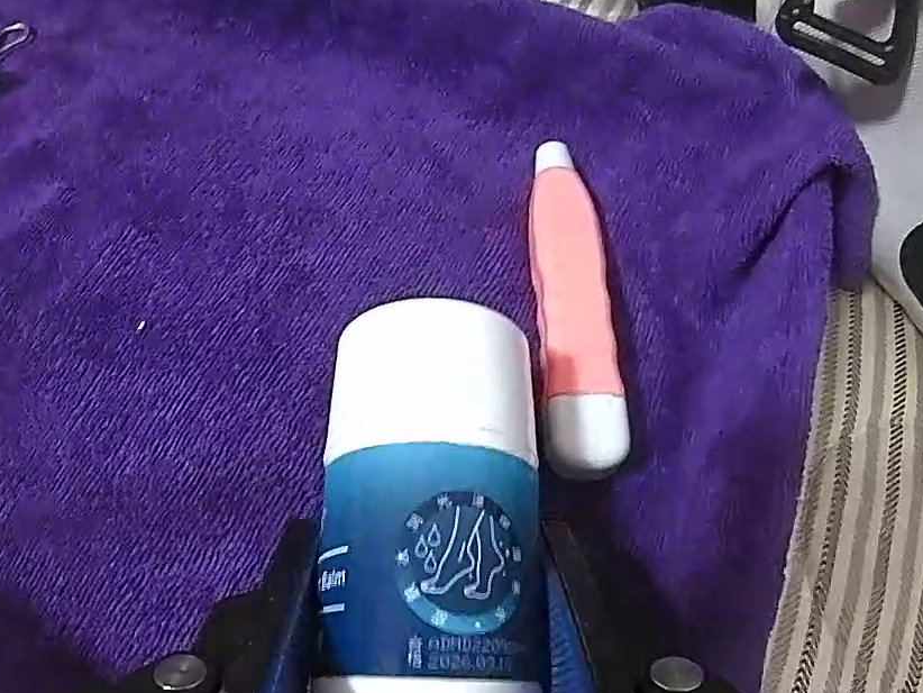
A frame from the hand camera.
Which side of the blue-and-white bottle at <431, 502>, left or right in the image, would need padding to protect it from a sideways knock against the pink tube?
Right.

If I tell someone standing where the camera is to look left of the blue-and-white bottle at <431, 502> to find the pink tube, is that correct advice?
No.

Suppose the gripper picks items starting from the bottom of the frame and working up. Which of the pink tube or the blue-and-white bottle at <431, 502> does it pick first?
The blue-and-white bottle.

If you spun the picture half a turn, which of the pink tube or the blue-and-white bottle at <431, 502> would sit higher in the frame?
The blue-and-white bottle.

